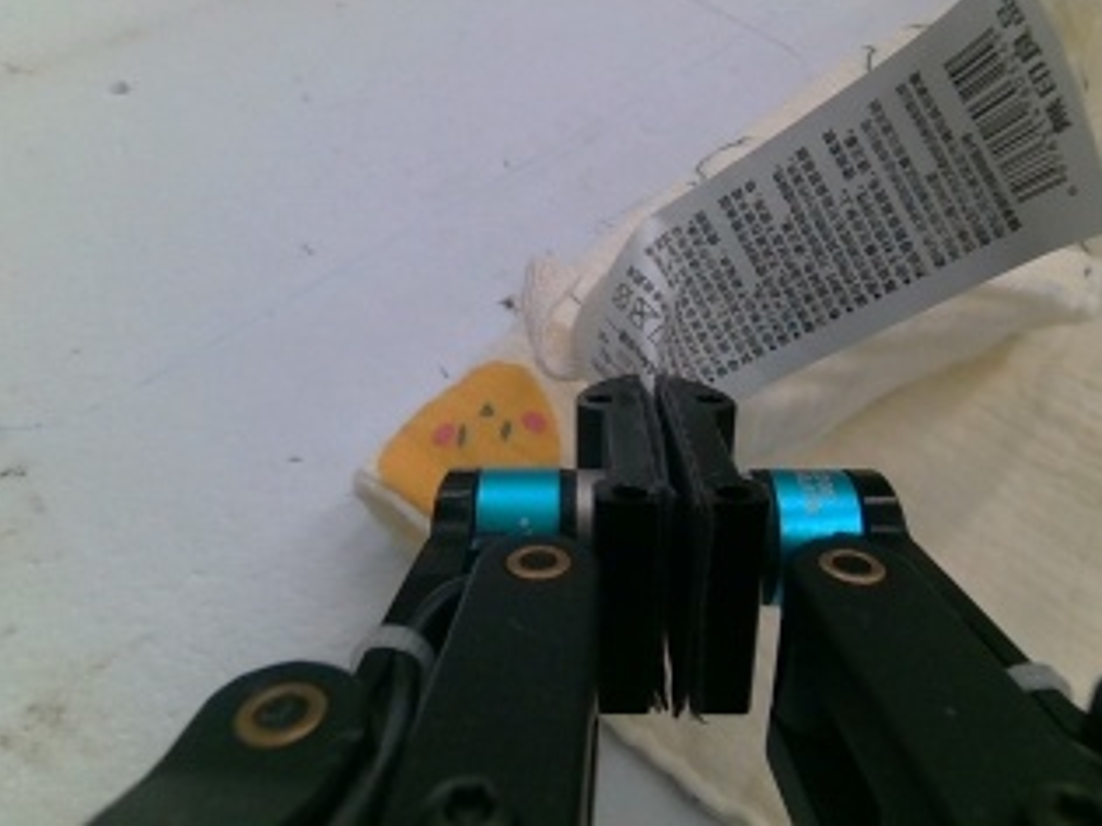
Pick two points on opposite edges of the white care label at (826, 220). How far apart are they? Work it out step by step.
True size ≈ 3.3 cm
Opposite edges: (786, 131), (877, 332)
Size in pixels = √((877 − 786)² + (332 − 131)²) = 221 px
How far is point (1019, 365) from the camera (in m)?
0.193
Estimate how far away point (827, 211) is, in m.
0.113
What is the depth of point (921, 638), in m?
0.062
